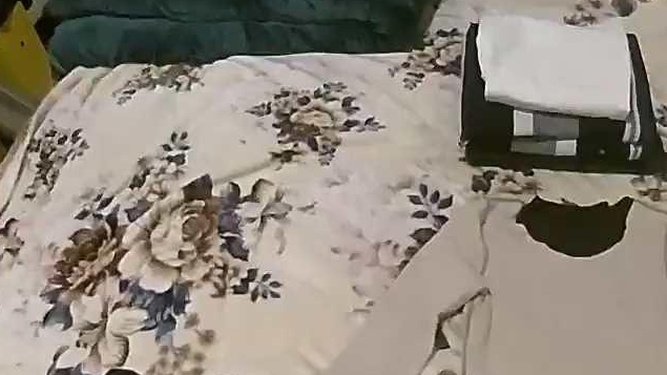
Sweeping sideways from the photo's centre, which direction gets you to the small white garment located at [551, 66] before you hit the edge, left or right?
=> Right
If a crop mistakenly cut the part of the beige garment located at [581, 355] out of the photo, which half was kept, right or left?
=> Left
